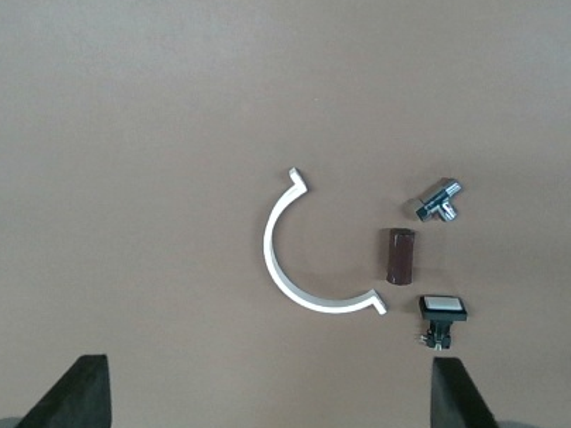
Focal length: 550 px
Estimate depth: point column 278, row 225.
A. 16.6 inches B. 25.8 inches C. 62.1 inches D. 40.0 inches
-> B
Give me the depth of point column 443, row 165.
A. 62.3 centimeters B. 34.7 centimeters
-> A
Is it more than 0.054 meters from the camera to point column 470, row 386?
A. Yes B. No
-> A
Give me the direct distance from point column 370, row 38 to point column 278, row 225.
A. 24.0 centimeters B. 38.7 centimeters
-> A
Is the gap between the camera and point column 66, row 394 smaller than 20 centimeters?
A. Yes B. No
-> A
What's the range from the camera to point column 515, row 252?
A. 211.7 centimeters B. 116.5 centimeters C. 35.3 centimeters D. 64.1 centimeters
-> D
